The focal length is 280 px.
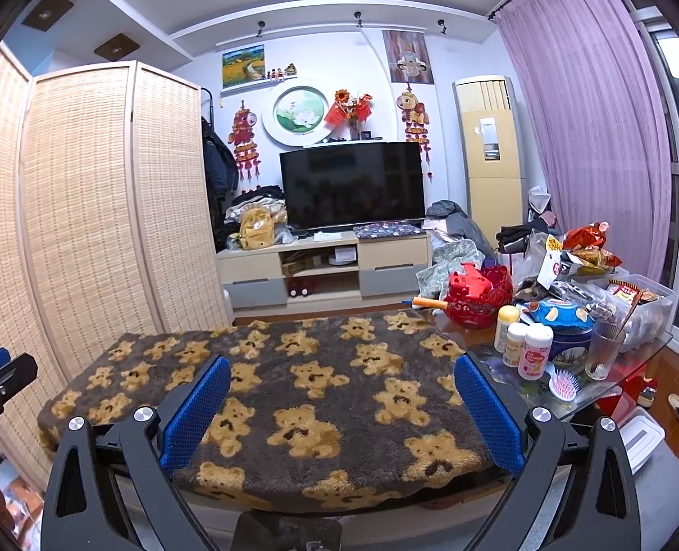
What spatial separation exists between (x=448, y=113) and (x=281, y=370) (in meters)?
2.438

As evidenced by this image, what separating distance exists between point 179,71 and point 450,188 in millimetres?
2856

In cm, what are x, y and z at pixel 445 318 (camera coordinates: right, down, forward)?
(29.6, 12.0, 73.1)

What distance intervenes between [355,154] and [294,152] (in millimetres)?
474

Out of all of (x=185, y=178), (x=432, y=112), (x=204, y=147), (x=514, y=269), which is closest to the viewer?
(x=185, y=178)

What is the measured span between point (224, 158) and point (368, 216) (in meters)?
1.263

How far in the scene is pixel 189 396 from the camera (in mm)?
82

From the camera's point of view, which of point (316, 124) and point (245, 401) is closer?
point (245, 401)

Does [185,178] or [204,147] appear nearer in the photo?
[185,178]

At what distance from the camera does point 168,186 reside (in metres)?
0.989

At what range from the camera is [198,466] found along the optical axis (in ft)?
1.035

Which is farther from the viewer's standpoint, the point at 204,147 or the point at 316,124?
the point at 316,124

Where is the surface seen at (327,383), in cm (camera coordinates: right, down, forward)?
(-2.4, 21.3, 52.1)

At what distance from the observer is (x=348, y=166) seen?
2.021 m

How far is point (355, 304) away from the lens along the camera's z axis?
188.8 centimetres

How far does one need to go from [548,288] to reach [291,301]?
1.602m

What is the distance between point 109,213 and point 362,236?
57.46 inches

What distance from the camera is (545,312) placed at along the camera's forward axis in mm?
453

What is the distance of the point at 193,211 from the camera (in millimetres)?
1170

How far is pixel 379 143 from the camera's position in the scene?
1.994 m

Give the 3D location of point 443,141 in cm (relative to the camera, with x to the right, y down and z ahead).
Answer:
(89.9, -117.3, 209.2)

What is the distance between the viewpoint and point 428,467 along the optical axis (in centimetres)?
30.2

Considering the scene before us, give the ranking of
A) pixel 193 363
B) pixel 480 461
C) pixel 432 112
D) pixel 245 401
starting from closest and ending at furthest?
pixel 480 461 → pixel 245 401 → pixel 193 363 → pixel 432 112
